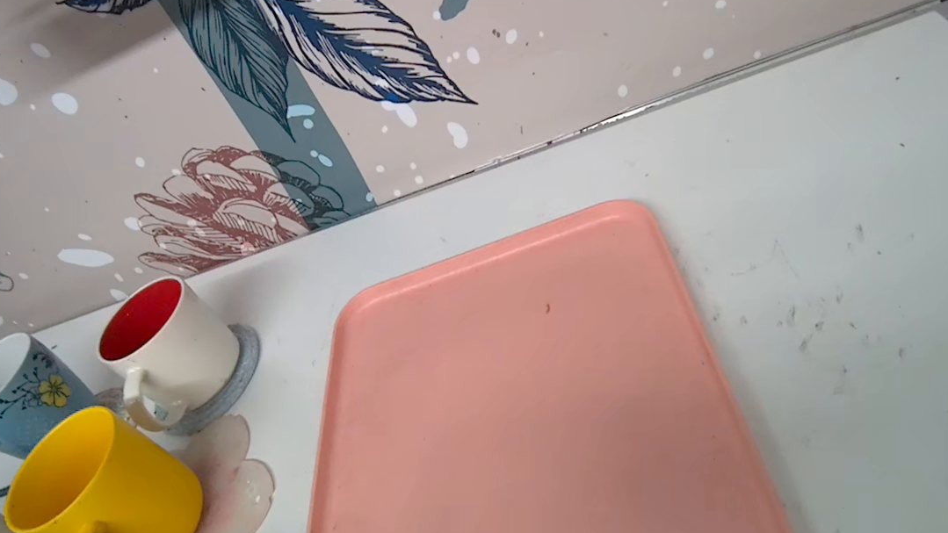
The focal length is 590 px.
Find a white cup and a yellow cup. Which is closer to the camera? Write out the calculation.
White cup: at (166, 343), depth: about 46.6 cm
Yellow cup: at (108, 500), depth: about 36.5 cm
Compare the depths: 36.5 < 46.6
Answer: yellow cup
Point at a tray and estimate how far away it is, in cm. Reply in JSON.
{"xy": [547, 519], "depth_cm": 33.4}
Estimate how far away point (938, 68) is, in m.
0.43
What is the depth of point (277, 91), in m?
0.58
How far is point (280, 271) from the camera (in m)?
0.61
